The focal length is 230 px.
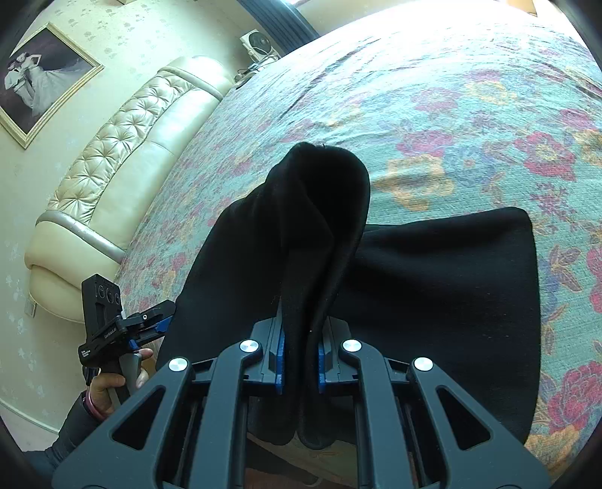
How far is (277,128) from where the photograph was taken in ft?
1.548

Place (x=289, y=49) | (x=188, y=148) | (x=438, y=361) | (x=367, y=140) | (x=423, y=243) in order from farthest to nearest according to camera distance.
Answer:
(x=289, y=49)
(x=188, y=148)
(x=367, y=140)
(x=423, y=243)
(x=438, y=361)

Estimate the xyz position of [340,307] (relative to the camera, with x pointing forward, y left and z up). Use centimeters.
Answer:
(16.2, -2.8, -4.6)

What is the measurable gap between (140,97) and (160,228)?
3.818 ft

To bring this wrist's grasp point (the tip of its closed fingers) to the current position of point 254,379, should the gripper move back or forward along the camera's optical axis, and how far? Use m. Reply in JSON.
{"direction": "back", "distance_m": 0.065}

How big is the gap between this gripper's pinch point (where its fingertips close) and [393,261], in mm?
68

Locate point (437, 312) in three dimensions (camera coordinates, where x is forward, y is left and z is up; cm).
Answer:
(11.9, -8.2, -4.2)

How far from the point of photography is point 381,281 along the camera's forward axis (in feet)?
0.493

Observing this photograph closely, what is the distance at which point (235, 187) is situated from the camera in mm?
442

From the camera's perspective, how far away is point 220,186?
1.661 feet

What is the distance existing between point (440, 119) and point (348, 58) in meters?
0.468

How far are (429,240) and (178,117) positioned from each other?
1597 millimetres

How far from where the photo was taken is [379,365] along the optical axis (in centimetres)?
6.5

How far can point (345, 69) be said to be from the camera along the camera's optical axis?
1.498 ft

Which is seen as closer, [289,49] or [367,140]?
[367,140]

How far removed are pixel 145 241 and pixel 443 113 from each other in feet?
3.322

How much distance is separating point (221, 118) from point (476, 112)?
3.837ft

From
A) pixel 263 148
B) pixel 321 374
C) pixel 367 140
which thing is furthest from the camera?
pixel 263 148

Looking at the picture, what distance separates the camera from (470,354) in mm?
93

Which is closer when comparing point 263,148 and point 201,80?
point 263,148

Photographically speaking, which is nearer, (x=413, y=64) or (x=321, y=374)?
(x=321, y=374)

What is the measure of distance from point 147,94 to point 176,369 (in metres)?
1.792

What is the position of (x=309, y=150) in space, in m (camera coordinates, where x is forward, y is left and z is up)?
(0.108, -0.003, 0.046)

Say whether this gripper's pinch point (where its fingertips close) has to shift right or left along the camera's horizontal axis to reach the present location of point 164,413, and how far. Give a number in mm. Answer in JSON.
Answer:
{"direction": "left", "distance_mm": 37}

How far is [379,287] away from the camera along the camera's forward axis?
0.494 ft

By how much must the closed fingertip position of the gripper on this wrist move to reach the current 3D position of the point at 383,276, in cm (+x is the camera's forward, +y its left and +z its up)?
(2.1, -5.4, 1.4)

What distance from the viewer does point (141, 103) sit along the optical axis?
41.48 inches
